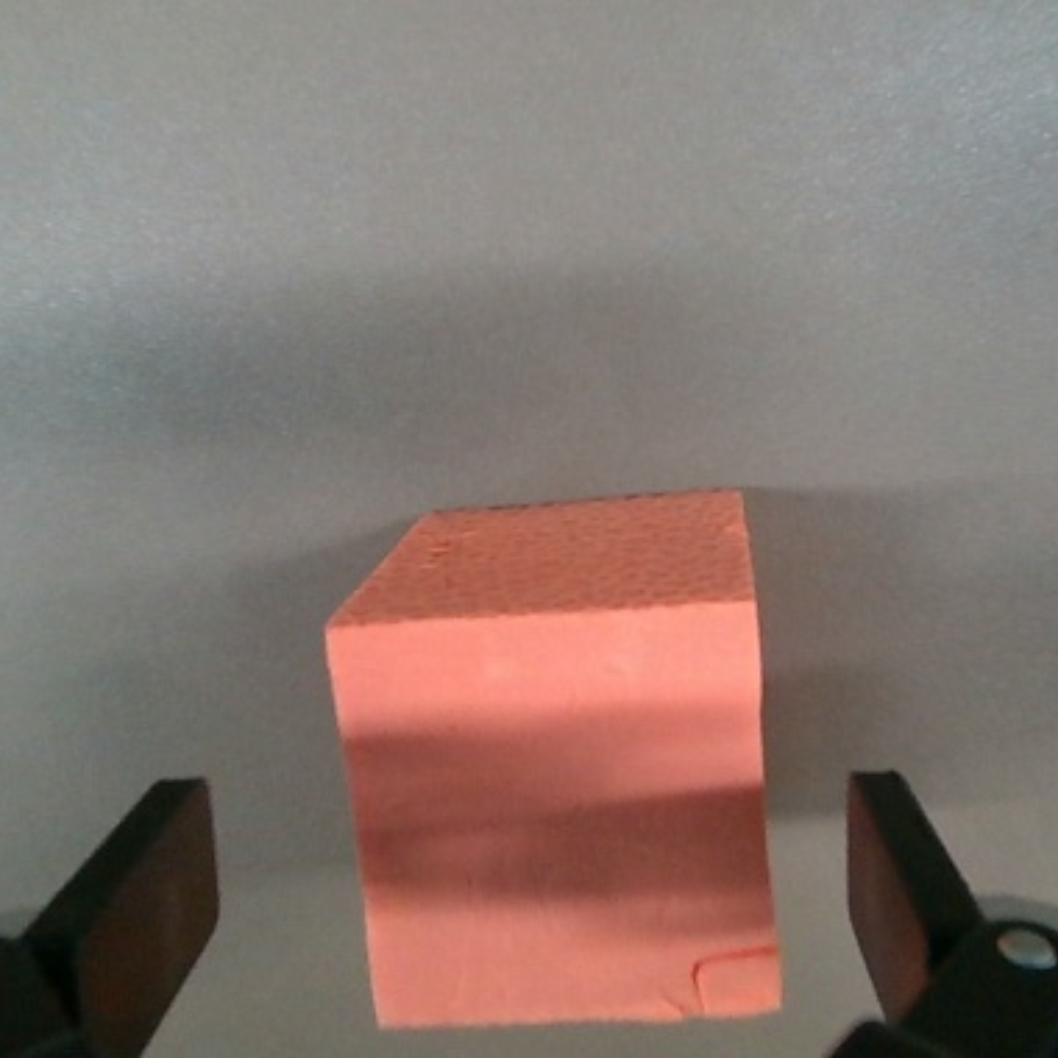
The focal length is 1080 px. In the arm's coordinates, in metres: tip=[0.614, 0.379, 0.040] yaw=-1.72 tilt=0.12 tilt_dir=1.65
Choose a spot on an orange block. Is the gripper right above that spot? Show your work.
Orange block: at (547, 666)
Going straight down, the gripper lands at: (534, 786)
Error right in the image ≈ 0.006 m
Error up in the image ≈ 0.027 m
Image right, in the arm's axes = (cos(yaw), sin(yaw)) = (cos(-1.72), sin(-1.72)) = (-0.149, -0.989)
Image up, in the arm's axes = (-sin(yaw), cos(yaw)) = (0.989, -0.149)
Move = error right × image right + error up × image up = 0.006 × (-0.149, -0.989) + 0.027 × (0.989, -0.149) = (0.026, -0.010) m
Goal = tip + move = (0.614, 0.379) + (0.026, -0.010) = (0.640, 0.369) m
Length of the move = √(0.026² + (-0.010)²) = 0.028 m
Lined up (within 0.02 m)? 0.028 ≥ 0.02, so no
